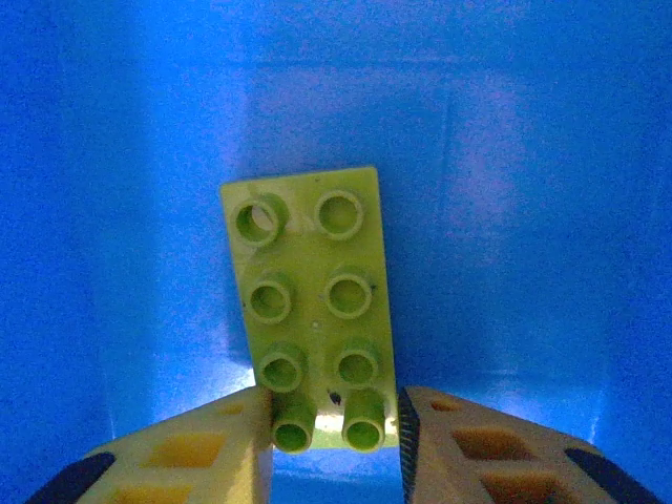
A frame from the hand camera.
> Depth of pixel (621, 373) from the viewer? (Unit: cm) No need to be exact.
Approx. 9 cm
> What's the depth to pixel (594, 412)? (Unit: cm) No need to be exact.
Approx. 10 cm
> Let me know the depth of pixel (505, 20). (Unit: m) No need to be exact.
Approx. 0.08 m
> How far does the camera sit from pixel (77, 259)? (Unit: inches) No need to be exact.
Approx. 4 in
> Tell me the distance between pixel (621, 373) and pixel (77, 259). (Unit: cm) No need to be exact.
Approx. 13 cm
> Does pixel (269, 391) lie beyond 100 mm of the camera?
No
